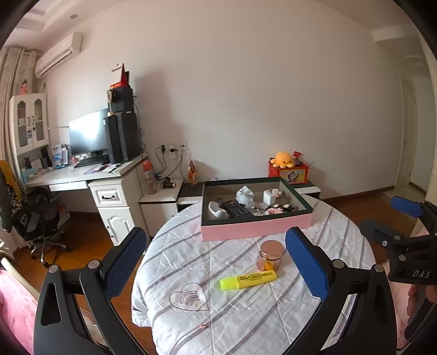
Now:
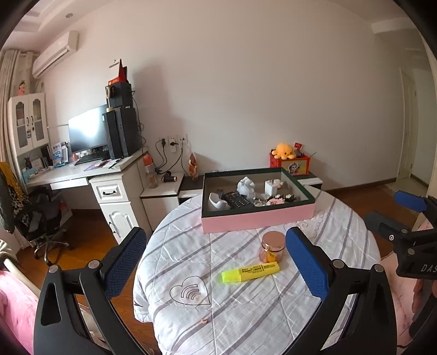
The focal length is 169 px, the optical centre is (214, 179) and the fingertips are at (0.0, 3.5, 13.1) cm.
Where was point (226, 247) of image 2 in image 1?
[224, 255]
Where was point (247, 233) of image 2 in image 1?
[245, 241]
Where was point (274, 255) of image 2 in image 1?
[272, 263]
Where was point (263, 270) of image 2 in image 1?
[261, 278]
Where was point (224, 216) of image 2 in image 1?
[223, 225]
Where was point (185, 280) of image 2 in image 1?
[184, 286]
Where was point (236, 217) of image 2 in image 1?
[235, 226]
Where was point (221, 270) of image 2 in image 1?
[219, 277]
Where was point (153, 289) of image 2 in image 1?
[153, 294]
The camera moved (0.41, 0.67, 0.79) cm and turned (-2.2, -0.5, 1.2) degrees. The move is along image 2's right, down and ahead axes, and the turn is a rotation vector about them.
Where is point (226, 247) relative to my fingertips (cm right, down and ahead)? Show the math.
In image 1: (224, 255)
Lens distortion: small
With the camera's turn undone = (224, 255) rotated by (2.2, 0.5, -1.2) degrees = (227, 247)
Shift in x = 227 − 226 = 1 px, too small to triangulate
Estimated depth ≈ 33.0 cm
Right of the camera ≈ 2.5 cm
Down from the camera ≈ 14.1 cm
Offset = (right, down, depth) − fingertips = (2.5, 14.1, 33.0) − (0.0, 3.5, 13.1) = (2.5, 10.6, 19.9) cm
Between the fingers? no
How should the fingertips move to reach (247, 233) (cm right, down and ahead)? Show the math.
In image 1: (245, 241)
Lens distortion: small
With the camera's turn undone = (245, 241) rotated by (2.2, 0.5, -1.2) degrees = (247, 233)
Shift in x = 247 − 247 = 0 px, too small to triangulate
Estimated depth ≈ 36.5 cm
Right of the camera ≈ 7.6 cm
Down from the camera ≈ 12.2 cm
Offset = (right, down, depth) − fingertips = (7.6, 12.2, 36.5) − (0.0, 3.5, 13.1) = (7.6, 8.7, 23.4) cm
Between the fingers? no
